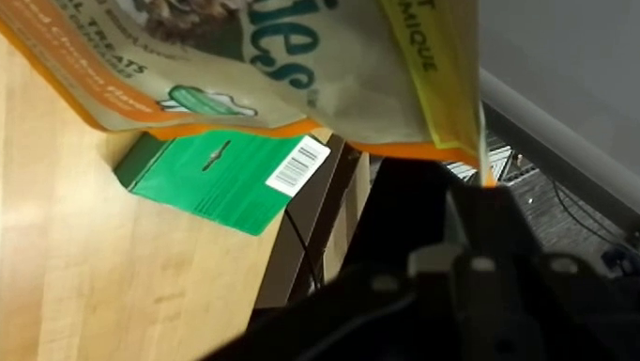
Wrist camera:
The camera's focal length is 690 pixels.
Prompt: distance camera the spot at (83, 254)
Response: Approximately 43 cm.

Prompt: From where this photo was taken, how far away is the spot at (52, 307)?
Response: 44 cm from the camera.

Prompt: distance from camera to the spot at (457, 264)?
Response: Approximately 13 cm.

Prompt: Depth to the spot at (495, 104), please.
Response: Close to 126 cm.

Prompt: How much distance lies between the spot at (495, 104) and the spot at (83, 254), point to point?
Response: Around 97 cm, point to point.

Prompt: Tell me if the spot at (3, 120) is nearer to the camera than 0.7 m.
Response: yes

